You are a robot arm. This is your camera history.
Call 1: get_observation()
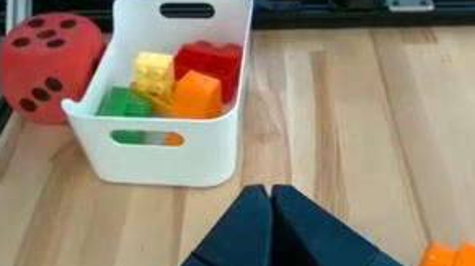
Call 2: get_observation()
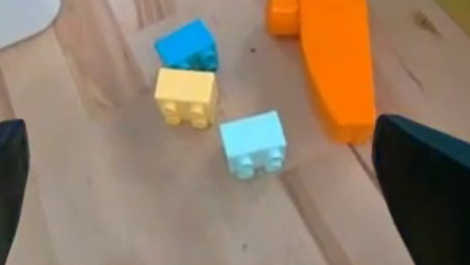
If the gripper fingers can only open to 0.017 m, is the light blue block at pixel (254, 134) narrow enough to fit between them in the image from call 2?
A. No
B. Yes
A. No
